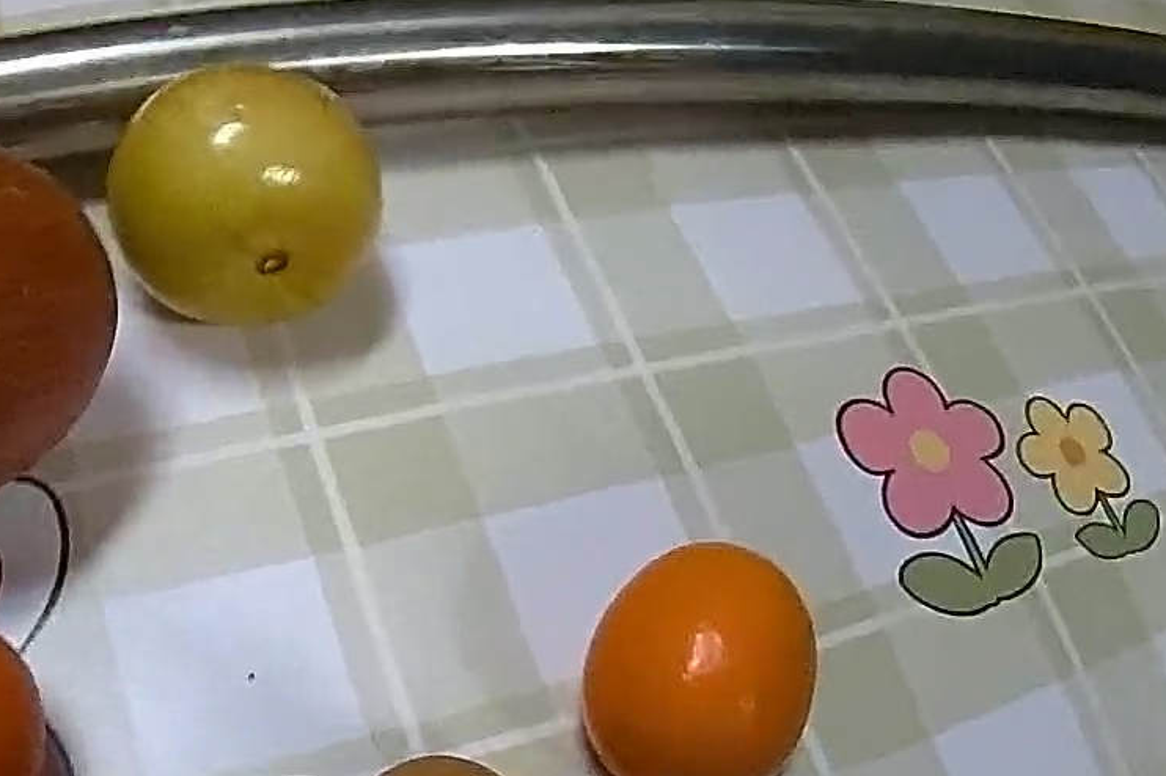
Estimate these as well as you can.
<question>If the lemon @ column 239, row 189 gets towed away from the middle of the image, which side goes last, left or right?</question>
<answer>right</answer>
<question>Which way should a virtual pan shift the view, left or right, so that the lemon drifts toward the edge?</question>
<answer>right</answer>
